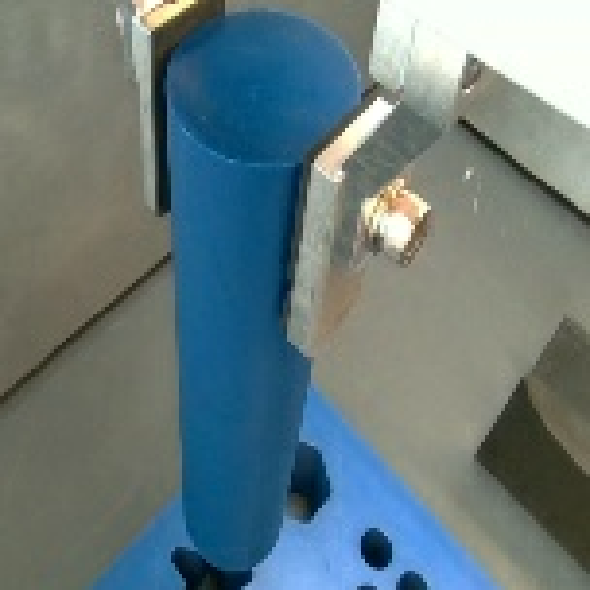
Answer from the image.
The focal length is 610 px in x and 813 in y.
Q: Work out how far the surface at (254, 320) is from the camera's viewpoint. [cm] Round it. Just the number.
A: 14
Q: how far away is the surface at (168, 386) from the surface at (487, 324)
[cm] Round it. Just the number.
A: 26
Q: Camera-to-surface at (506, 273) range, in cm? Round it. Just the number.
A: 54
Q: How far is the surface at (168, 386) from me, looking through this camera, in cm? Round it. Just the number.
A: 43
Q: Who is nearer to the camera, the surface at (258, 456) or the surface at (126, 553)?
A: surface at (258, 456)
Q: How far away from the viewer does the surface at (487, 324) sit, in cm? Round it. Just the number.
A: 51
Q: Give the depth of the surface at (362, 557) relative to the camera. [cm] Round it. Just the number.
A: 37
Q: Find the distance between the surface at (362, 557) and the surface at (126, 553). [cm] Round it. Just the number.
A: 14
